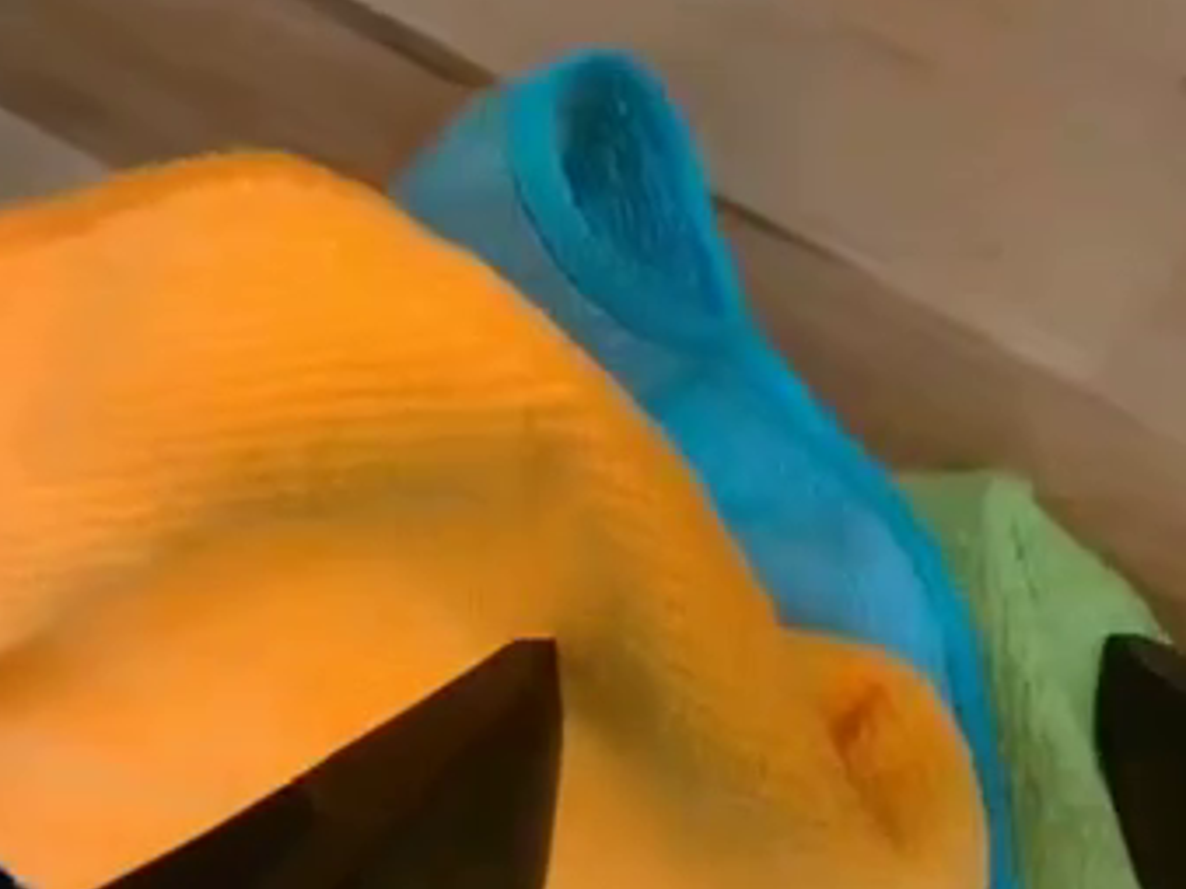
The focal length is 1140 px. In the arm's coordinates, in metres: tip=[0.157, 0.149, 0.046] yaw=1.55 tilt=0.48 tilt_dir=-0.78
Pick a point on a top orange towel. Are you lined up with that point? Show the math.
Top orange towel: pixel (264, 491)
Spot straight below the gripper: (850, 687)
Gap right in the image ≈ -0.049 m
Gap up in the image ≈ 0.024 m
Image right, in the arm's axes = (cos(yaw), sin(yaw)) = (cos(1.55), sin(1.55)) = (0.021, 1.000)
Image up, in the arm's axes = (-sin(yaw), cos(yaw)) = (-1.000, 0.021)
Move = gap right × image right + gap up × image up = -0.049 × (0.021, 1.000) + 0.024 × (-1.000, 0.021) = (-0.025, -0.048) m
Target = tip + move = (0.157, 0.149) + (-0.025, -0.048) = (0.132, 0.101) m
Length of the move = √((-0.025)² + (-0.048)²) = 0.054 m
Lined up (within 0.02 m)? 0.054 ≥ 0.02, so no
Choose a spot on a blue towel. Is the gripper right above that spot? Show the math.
Blue towel: pixel (750, 421)
Spot straight below the gripper: (850, 687)
Gap right in the image ≈ -0.021 m
Gap up in the image ≈ 0.006 m
Image right, in the arm's axes = (cos(yaw), sin(yaw)) = (cos(1.55), sin(1.55)) = (0.021, 1.000)
Image up, in the arm's axes = (-sin(yaw), cos(yaw)) = (-1.000, 0.021)
Move = gap right × image right + gap up × image up = -0.021 × (0.021, 1.000) + 0.006 × (-1.000, 0.021) = (-0.006, -0.021) m
Target = tip + move = (0.157, 0.149) + (-0.006, -0.021) = (0.151, 0.128) m
Length of the move = √((-0.006)² + (-0.021)²) = 0.022 m
Lined up (within 0.02 m)? 0.022 ≥ 0.02, so no
